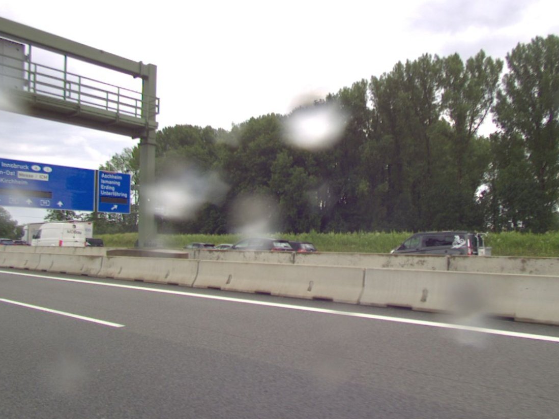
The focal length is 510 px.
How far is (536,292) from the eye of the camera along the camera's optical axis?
8.56 meters

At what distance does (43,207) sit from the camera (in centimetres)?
6515

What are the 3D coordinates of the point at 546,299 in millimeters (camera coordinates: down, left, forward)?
(1483, -4491, 8365)

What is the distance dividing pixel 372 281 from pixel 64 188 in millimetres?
63969

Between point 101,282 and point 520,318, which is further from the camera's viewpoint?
point 101,282

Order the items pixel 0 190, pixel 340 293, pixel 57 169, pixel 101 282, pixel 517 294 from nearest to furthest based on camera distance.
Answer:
pixel 517 294
pixel 340 293
pixel 101 282
pixel 0 190
pixel 57 169

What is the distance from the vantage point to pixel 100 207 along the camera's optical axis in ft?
232

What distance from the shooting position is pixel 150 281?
16.7 m

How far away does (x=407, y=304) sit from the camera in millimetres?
10063

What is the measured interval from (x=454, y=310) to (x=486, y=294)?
25.3 inches

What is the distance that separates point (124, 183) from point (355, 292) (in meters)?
66.9

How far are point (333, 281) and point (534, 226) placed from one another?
7589 cm

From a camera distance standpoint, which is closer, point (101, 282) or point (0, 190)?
point (101, 282)

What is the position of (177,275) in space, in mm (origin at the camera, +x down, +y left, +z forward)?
(2021, 3159, 15848)

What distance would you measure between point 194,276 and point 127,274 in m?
3.80

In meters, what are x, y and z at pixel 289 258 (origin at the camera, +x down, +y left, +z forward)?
(1.75, -0.39, 18.63)

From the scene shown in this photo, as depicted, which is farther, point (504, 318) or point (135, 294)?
point (135, 294)

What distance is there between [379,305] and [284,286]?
9.61ft

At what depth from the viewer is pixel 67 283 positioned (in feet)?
58.2

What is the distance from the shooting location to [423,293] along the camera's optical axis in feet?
32.7

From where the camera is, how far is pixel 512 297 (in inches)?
345

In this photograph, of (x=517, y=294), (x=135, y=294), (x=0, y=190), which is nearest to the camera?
(x=517, y=294)

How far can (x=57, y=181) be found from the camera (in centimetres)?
6662
